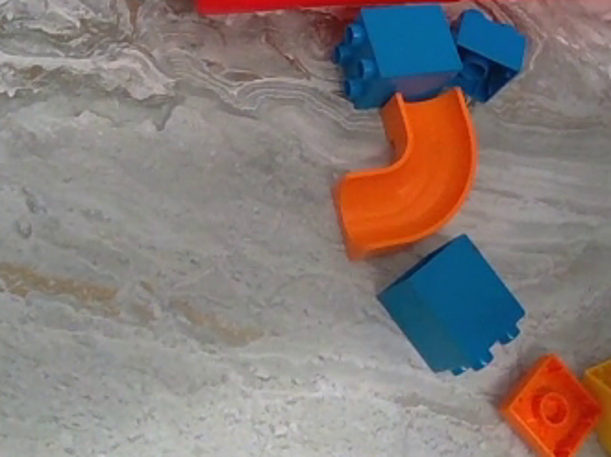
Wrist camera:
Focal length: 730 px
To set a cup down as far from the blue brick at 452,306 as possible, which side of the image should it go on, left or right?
Left.

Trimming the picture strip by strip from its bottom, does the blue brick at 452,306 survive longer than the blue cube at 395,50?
No.

